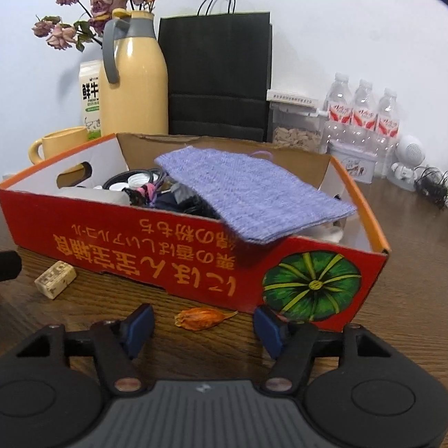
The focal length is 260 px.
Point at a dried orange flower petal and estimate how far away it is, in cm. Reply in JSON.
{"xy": [204, 317], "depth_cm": 15.7}
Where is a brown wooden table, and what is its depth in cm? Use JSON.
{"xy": [411, 310], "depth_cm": 17.0}
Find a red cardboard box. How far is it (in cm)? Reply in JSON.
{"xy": [169, 255], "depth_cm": 15.9}
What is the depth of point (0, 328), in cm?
14.4
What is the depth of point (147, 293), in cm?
18.5
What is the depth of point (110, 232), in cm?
16.3
